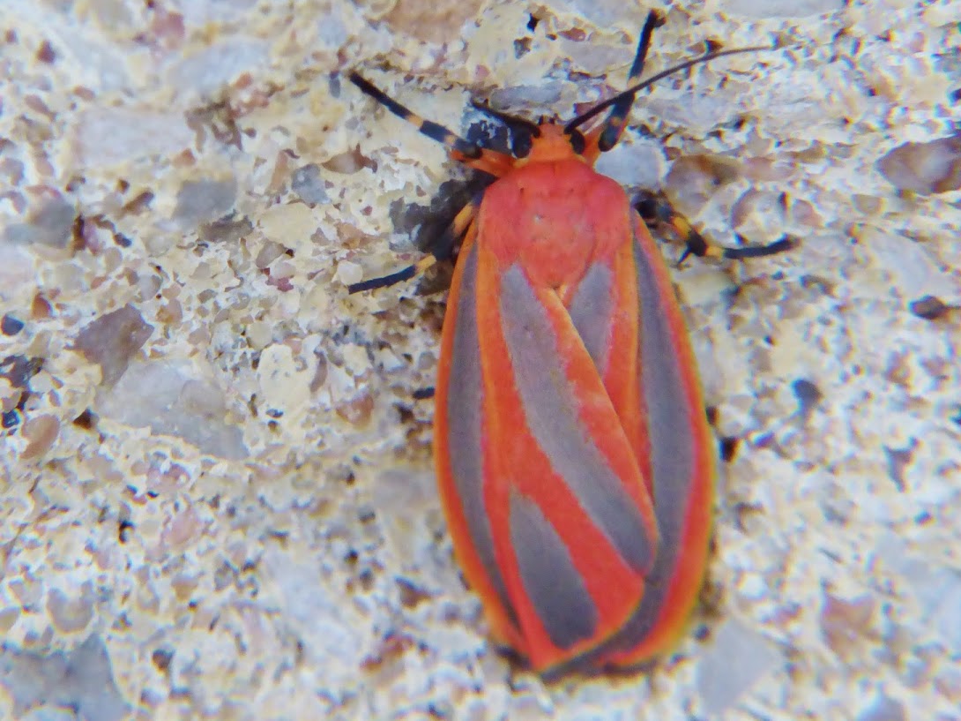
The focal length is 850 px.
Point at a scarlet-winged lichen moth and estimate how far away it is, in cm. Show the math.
Location: (570, 394)
Edges: (544, 118), (597, 664)
Span in pixels = √((597 - 544)² + (664 - 118)²) = 549 px
Real span ≈ 1.2 cm
Distance from the camera = focal length × real span / span in pixels = 850 × 1.2 / 549 = 1.9 cm
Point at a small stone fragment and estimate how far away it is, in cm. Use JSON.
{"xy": [174, 407], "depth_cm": 1.8}
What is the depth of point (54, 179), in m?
0.015
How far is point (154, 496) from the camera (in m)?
0.018
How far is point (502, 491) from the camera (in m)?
0.018
